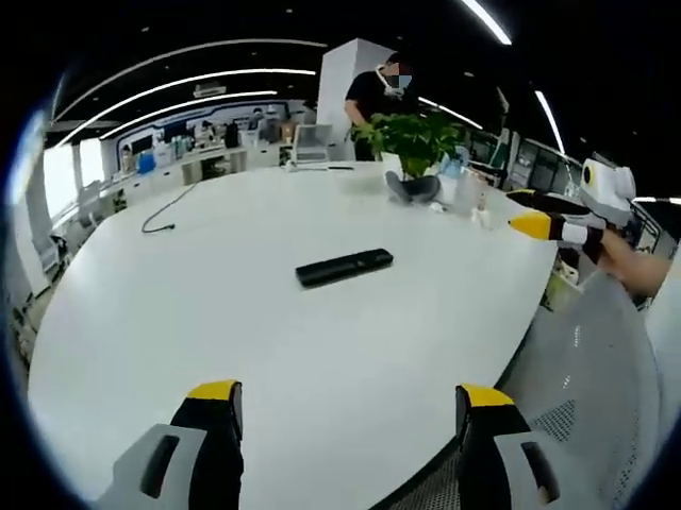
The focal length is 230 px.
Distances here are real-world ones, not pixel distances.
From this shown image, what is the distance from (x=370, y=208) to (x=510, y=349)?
1.476ft

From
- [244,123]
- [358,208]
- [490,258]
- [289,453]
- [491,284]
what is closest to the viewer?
[289,453]

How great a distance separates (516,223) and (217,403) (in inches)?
11.47

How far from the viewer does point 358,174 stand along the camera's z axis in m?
0.886

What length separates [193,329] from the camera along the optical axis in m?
0.218

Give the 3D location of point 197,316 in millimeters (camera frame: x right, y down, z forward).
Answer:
(-198, 55, 235)

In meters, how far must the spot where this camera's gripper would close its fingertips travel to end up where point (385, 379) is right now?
0.099

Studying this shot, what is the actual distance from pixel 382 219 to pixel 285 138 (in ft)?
8.904

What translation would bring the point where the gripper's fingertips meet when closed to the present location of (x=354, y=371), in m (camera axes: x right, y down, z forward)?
(0.005, 0.046, 0.082)

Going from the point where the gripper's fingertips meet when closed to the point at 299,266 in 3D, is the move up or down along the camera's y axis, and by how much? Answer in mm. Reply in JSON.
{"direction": "up", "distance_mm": 62}

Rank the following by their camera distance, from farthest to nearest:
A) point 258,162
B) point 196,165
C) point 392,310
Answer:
point 196,165 > point 258,162 > point 392,310

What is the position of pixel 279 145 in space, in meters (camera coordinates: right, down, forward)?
(-0.868, -1.532, 2.270)

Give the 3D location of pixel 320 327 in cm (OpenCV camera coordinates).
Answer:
(-3.5, 6.1, 24.7)

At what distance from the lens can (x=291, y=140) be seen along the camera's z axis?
95.45 inches

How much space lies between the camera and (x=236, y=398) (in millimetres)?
84

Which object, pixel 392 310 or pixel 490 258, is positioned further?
pixel 490 258

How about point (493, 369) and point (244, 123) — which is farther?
point (244, 123)

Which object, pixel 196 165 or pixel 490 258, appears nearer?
pixel 490 258

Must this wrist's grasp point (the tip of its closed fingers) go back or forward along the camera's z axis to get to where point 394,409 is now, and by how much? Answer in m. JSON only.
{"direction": "forward", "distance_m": 0.050}

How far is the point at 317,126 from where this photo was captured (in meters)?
2.167

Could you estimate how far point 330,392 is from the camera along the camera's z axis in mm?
186

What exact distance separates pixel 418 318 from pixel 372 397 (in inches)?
4.82

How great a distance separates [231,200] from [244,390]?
57.4cm

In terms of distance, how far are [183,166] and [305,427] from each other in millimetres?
2732

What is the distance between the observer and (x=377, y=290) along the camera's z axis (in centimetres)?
30.7

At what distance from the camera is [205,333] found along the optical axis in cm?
21.8

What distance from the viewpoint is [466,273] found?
359 millimetres
